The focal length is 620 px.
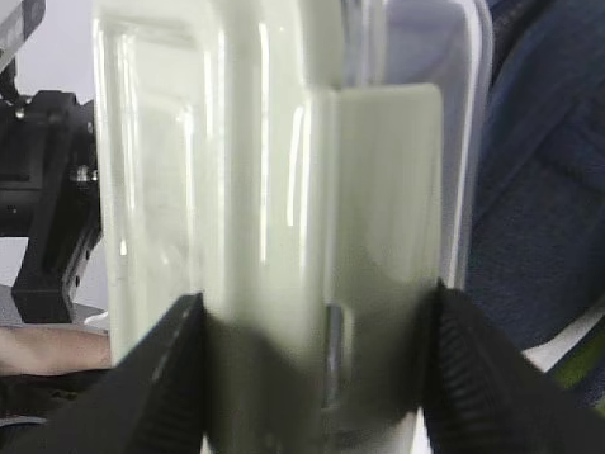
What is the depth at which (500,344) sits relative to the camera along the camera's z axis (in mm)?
94

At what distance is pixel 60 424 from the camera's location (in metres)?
0.077

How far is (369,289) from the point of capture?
9.7 cm

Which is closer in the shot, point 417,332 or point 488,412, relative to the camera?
point 488,412

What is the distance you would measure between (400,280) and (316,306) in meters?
0.015

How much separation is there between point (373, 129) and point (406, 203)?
0.046 feet

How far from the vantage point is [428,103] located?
9.5cm

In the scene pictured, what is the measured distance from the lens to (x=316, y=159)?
0.290 feet

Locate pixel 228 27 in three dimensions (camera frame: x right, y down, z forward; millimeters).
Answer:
(-11, -30, 93)

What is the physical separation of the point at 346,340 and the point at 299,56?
44 millimetres

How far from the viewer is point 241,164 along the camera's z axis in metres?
0.096

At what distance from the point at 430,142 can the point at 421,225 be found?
0.53 inches

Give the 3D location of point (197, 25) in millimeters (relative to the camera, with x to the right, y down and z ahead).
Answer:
(-17, -32, 100)

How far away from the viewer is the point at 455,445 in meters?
0.097

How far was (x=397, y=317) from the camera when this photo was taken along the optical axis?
10.2 centimetres

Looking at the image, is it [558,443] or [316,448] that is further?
[316,448]

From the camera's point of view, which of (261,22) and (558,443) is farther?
(261,22)

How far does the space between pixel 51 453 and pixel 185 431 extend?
0.028 m

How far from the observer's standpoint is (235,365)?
0.341 ft

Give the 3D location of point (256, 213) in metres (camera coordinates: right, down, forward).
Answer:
(-0.007, -0.002, 0.096)

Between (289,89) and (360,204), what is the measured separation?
0.065 feet
